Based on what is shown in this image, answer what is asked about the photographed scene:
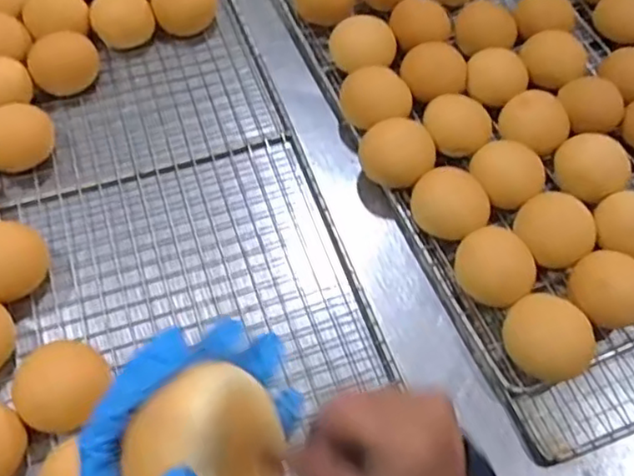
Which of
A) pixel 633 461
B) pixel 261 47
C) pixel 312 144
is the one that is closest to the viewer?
pixel 633 461

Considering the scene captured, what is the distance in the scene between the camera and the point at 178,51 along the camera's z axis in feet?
2.67

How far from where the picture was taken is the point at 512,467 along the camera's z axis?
55.9cm

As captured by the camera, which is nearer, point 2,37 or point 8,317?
point 8,317

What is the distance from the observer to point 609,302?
597 mm

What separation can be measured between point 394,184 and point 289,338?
0.645ft

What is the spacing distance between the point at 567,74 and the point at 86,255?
57.5 cm

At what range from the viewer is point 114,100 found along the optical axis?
2.529 ft

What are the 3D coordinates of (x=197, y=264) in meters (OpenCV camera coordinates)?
(-0.120, 0.026, 0.658)

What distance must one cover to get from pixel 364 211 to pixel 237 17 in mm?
334

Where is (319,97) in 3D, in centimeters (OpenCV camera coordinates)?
(0.3, -16.7, 77.6)

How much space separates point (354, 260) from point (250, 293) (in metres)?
0.11

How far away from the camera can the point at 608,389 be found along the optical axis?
1.931 ft

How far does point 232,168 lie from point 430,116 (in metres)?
0.23

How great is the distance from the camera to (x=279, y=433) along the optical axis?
0.28 m

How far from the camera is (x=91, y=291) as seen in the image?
64.0 cm

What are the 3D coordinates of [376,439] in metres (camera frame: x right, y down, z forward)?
(0.026, 0.087, 0.282)

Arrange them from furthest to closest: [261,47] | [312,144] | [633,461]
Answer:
[261,47]
[312,144]
[633,461]

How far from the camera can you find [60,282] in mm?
641

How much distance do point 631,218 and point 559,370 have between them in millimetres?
191

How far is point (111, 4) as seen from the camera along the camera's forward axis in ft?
2.64

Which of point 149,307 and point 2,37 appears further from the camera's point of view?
point 2,37

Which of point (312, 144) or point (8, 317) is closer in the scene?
point (8, 317)
